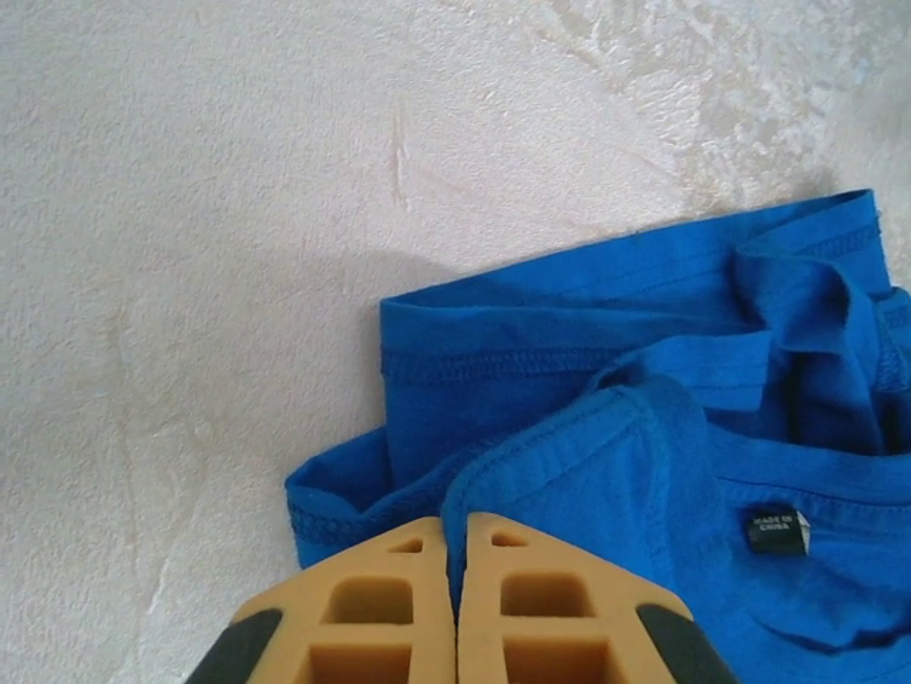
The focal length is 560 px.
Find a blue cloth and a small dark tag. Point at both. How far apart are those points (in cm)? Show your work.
Blue cloth: at (621, 395), depth ≈ 13.9 cm
Small dark tag: at (773, 530), depth ≈ 16.8 cm
Difference across the image ≈ 7.2 cm
Depth difference = 16.8 − 13.9 = 2.9 cm
Total distance = √(difference across the image² + depth difference²) = √(7.2² + 2.9²) = 7.8 cm
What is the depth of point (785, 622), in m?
0.172
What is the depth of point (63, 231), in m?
0.113
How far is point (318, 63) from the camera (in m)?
0.136
